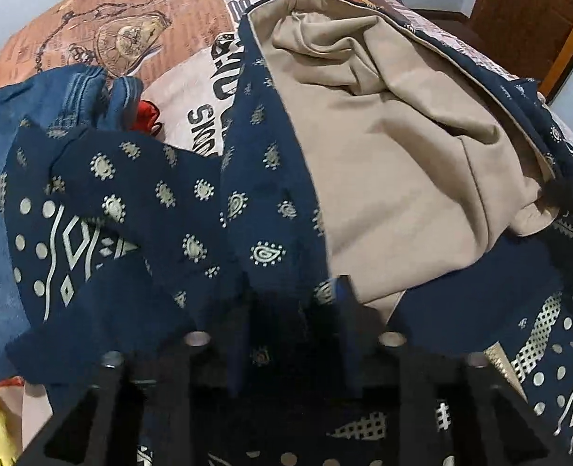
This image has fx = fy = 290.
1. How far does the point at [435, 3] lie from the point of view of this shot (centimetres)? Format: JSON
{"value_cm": 121.9}
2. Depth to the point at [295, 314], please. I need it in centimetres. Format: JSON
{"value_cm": 9.9}
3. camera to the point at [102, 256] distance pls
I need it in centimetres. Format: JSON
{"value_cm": 11.0}
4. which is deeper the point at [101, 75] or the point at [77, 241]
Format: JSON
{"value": "point at [101, 75]"}
